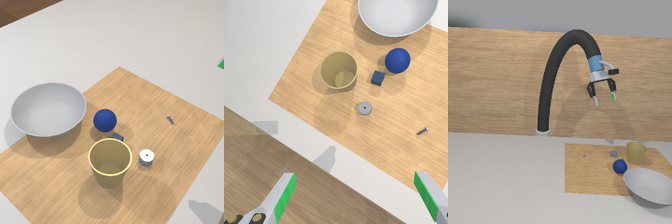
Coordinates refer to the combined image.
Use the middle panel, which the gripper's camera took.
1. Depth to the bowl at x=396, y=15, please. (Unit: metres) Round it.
~0.38m.
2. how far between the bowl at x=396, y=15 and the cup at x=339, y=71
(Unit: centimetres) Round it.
~21cm.
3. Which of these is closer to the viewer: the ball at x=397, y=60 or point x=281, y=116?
The ball at x=397, y=60.
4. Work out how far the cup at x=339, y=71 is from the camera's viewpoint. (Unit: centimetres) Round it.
~39cm.
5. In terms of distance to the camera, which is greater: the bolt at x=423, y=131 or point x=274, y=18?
Point x=274, y=18.
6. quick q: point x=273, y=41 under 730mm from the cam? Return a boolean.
True
